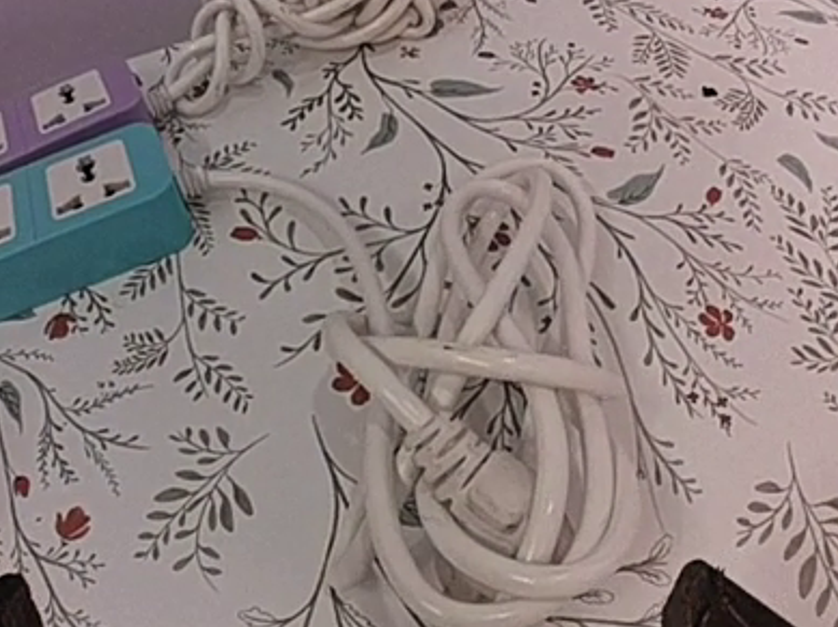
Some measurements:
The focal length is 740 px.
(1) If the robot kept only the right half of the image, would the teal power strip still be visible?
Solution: No.
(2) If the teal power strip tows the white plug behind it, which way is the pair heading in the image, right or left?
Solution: Left.
